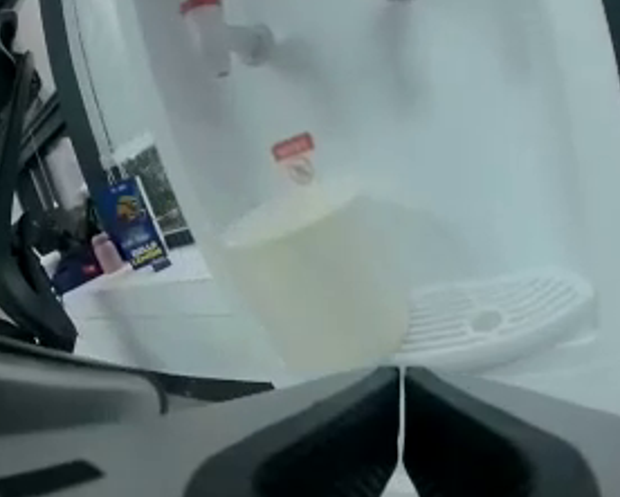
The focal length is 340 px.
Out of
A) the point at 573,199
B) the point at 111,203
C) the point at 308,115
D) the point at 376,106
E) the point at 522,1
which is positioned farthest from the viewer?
the point at 111,203

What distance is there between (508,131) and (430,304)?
0.120 m

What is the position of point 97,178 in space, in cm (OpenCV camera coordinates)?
(-85.2, -24.9, 129.5)

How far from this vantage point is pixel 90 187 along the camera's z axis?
1292 mm

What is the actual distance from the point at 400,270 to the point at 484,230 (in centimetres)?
6.4

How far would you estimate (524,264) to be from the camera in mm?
186

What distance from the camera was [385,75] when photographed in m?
0.180

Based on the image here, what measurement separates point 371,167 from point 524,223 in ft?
0.337

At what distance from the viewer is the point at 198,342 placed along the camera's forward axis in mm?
876

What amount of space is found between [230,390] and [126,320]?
0.387 metres

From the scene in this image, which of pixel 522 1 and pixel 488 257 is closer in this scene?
pixel 522 1

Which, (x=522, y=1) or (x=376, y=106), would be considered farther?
(x=376, y=106)

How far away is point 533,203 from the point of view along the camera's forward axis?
16.8cm

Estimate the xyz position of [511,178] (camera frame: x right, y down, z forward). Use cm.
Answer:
(11.5, -3.9, 16.9)

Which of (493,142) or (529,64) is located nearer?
(529,64)

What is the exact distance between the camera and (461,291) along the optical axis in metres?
0.208

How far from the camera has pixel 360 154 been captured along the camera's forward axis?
0.208 metres

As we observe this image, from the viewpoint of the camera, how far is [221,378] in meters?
0.907

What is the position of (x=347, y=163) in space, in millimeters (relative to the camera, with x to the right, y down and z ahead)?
(23, -55, 215)

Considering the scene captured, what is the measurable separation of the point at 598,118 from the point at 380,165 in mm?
128

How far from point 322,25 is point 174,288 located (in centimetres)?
75.8

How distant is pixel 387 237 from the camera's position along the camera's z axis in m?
0.223

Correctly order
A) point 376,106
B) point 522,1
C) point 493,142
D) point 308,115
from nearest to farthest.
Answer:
point 522,1, point 493,142, point 376,106, point 308,115
